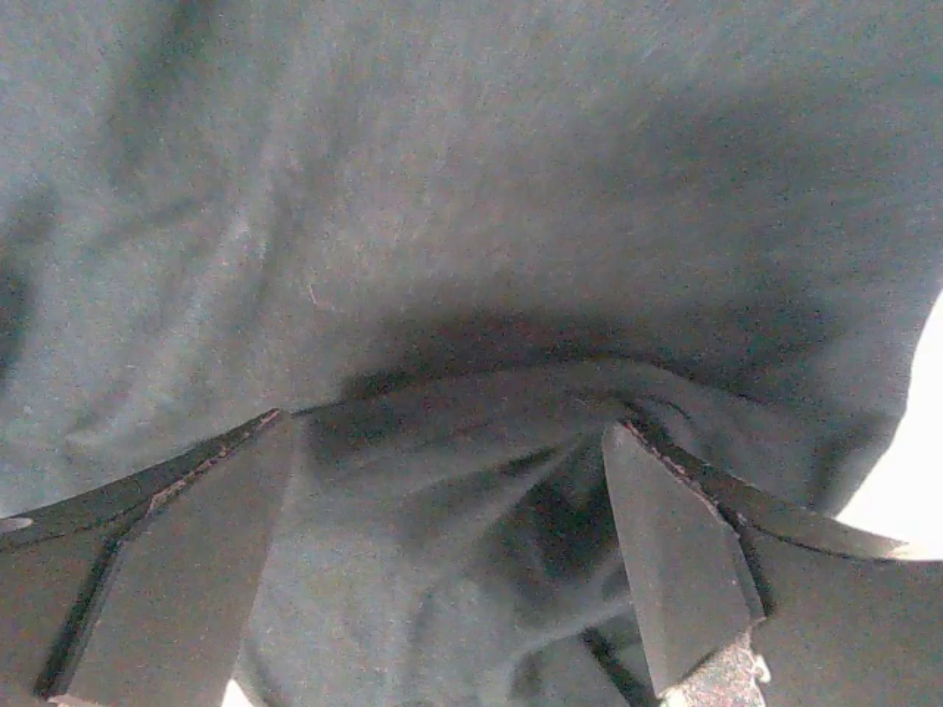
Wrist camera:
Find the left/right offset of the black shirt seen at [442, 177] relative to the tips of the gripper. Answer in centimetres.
Left: 0.1 cm

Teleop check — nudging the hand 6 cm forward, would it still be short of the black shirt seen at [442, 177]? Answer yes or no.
No

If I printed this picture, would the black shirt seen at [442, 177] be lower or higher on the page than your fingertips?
Higher

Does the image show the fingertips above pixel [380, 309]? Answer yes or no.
No

